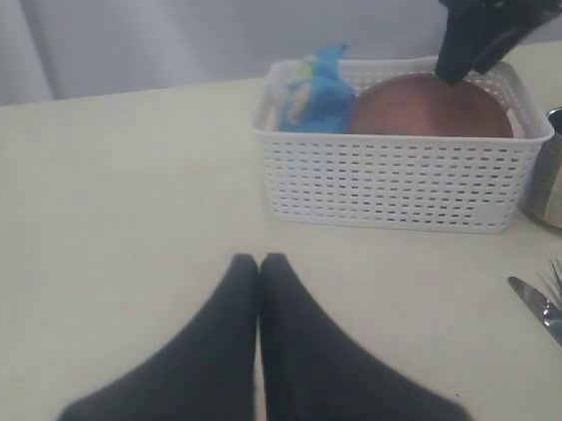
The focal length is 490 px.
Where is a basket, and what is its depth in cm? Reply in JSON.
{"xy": [446, 184], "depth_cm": 34.8}
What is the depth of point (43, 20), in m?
0.731
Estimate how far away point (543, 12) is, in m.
0.308
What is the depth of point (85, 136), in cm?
56.5
